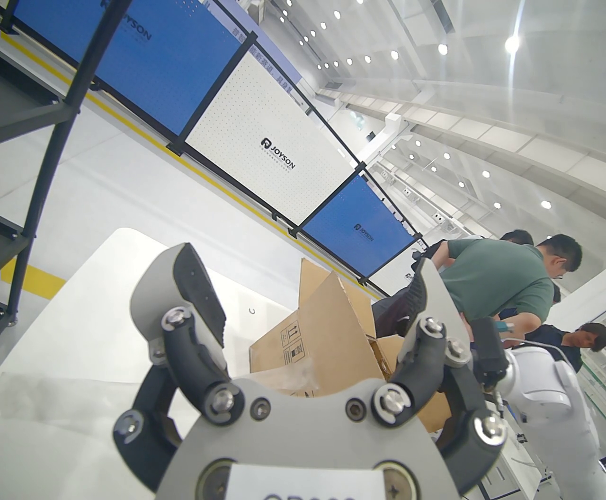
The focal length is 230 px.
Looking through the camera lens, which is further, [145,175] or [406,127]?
[406,127]

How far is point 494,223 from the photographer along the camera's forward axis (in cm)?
583.2

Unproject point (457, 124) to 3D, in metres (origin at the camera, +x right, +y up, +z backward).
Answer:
(3.484, 2.945, -5.099)

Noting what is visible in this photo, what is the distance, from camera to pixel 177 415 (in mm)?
319

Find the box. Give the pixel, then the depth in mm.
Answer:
(326, 331), 357 mm

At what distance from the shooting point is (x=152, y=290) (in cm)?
8.3

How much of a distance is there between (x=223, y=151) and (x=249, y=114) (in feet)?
1.328

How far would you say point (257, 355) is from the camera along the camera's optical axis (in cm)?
46.8

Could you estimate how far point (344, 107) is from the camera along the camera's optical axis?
620.2 centimetres

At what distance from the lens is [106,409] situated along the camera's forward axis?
0.265 m

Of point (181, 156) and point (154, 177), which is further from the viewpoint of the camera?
point (181, 156)

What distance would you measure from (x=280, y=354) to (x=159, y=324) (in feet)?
1.230

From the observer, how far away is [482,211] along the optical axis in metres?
5.954

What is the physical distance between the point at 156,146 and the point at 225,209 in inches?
29.57

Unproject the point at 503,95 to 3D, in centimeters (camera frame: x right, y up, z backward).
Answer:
(384.6, 305.9, -408.8)

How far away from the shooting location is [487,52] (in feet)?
12.099

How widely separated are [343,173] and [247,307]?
218.1 centimetres

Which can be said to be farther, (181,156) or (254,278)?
(181,156)
